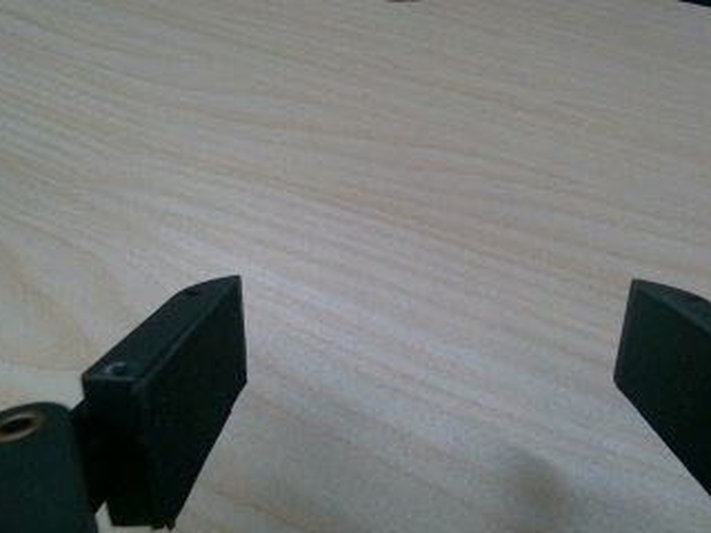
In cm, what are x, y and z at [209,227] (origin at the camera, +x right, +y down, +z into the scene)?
(-4.8, -1.3, 16.4)

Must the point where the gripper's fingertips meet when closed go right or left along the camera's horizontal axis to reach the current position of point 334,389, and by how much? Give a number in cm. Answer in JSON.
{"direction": "left", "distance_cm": 2.1}

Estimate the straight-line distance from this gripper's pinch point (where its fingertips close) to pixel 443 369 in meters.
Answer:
0.032

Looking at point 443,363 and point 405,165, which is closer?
point 443,363

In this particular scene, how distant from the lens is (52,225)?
0.164m

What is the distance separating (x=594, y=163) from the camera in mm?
191

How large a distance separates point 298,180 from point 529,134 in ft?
0.331

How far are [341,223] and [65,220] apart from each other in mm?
91

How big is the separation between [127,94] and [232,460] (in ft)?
0.554

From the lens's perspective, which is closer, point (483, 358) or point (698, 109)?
point (483, 358)

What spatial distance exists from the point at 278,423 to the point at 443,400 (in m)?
0.043

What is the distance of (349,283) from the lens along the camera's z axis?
0.494 ft

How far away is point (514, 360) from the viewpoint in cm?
13.4

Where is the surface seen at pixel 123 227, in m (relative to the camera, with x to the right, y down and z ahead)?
(-0.076, -0.013, 0.163)

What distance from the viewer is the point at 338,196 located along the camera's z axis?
0.573 ft

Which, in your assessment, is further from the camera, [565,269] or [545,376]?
[565,269]

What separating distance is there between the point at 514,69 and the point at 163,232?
18.2 cm

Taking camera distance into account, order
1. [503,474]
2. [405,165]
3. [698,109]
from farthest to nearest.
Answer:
[698,109] > [405,165] > [503,474]

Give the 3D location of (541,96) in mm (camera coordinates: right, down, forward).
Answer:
(87, -80, 220)

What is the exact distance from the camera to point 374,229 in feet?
0.541

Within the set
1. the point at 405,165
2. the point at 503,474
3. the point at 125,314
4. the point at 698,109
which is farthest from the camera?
the point at 698,109

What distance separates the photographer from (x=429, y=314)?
144mm

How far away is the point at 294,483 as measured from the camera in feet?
0.374

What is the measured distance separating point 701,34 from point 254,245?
0.290 meters

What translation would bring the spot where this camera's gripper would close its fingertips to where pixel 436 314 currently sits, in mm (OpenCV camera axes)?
(9, 8, 32)

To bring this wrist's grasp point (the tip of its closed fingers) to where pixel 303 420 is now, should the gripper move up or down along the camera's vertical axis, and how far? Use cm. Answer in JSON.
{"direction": "down", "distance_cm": 3.3}

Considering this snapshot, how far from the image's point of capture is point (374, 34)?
0.255 m
